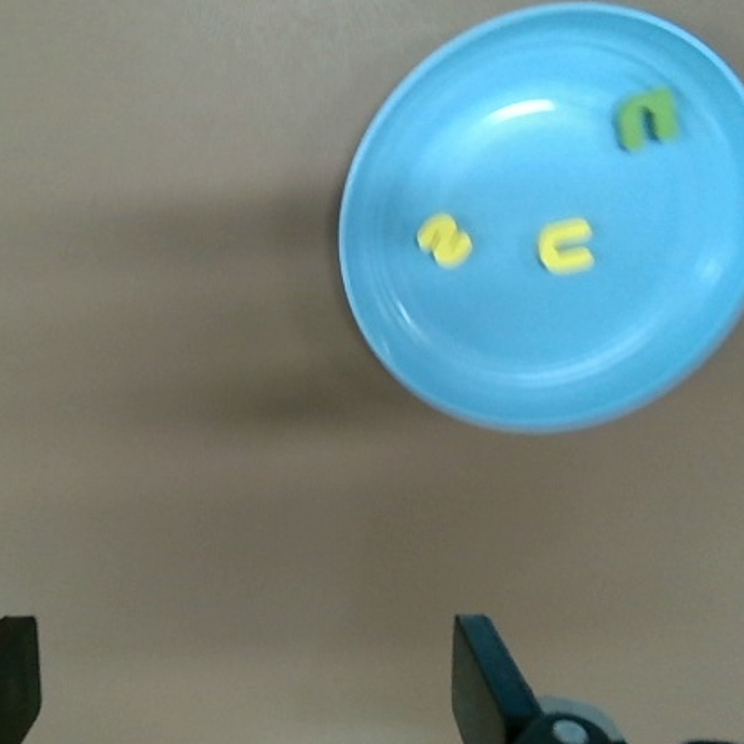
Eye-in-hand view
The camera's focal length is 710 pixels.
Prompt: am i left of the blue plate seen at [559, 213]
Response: yes

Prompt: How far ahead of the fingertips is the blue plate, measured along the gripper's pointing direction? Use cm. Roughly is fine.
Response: about 19 cm

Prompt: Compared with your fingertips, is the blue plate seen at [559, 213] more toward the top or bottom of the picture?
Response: top

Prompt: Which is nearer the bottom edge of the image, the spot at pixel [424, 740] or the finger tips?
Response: the spot at pixel [424, 740]

